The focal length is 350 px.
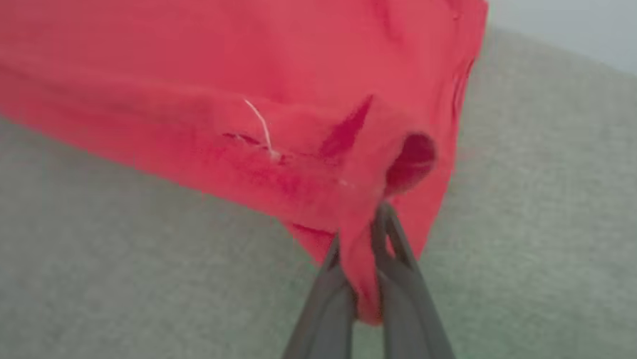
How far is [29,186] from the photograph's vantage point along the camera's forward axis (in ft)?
0.653

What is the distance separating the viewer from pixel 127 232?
18.7 centimetres

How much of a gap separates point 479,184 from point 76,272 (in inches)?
8.38

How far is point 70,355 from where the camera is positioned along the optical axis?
0.539ft

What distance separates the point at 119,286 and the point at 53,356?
0.116 ft

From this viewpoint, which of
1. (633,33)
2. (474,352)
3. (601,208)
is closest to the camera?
(474,352)

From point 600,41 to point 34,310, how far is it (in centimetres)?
47.4

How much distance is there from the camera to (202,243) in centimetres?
18.4

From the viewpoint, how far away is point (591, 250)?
18.5 centimetres

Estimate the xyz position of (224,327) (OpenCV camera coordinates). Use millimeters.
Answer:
(-41, 65, 167)

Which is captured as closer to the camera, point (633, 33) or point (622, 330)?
point (622, 330)

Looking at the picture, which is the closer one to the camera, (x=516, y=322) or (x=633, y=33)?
(x=516, y=322)

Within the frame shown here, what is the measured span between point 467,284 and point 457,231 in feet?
0.092

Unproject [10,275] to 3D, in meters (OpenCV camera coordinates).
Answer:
(-0.142, 0.044, 0.179)

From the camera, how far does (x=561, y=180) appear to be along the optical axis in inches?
8.03

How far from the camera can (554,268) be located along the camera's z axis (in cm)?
18.0

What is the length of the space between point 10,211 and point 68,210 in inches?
1.16

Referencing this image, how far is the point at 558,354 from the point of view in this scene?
0.161 meters

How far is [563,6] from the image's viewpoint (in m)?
0.297

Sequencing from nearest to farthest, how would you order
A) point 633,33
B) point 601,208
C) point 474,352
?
point 474,352 < point 601,208 < point 633,33

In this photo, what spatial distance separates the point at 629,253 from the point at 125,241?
0.892 ft

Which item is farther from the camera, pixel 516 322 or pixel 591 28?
pixel 591 28

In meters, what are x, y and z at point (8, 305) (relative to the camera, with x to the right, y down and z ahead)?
(-0.138, 0.056, 0.173)
